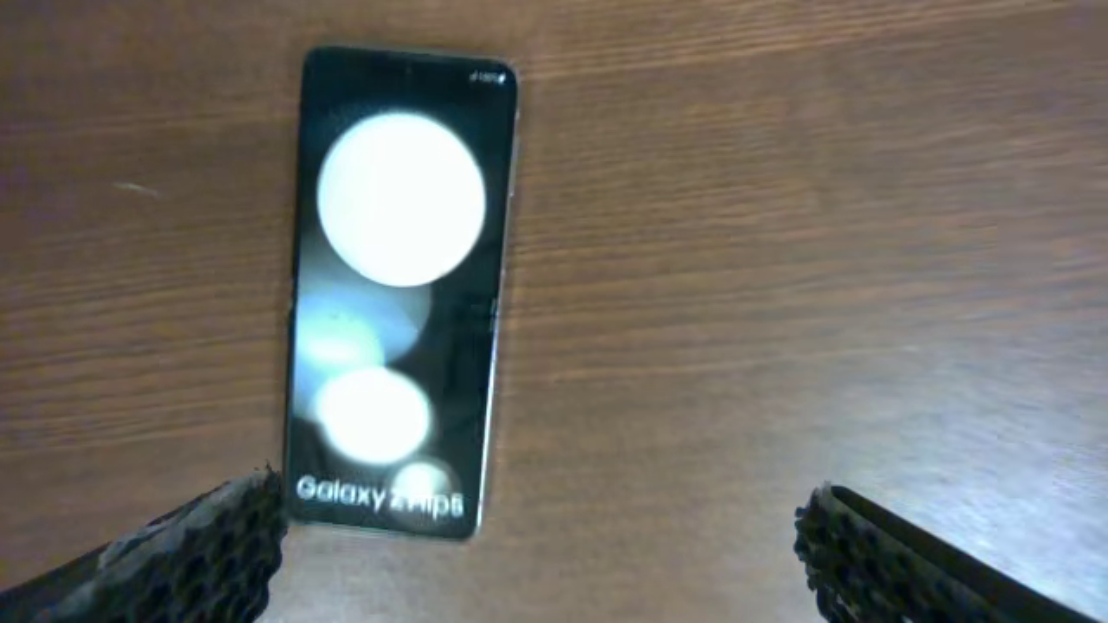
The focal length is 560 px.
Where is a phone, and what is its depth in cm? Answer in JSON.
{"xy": [409, 113], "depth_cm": 18.6}
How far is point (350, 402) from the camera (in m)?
0.200
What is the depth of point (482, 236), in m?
0.190
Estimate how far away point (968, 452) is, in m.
0.202
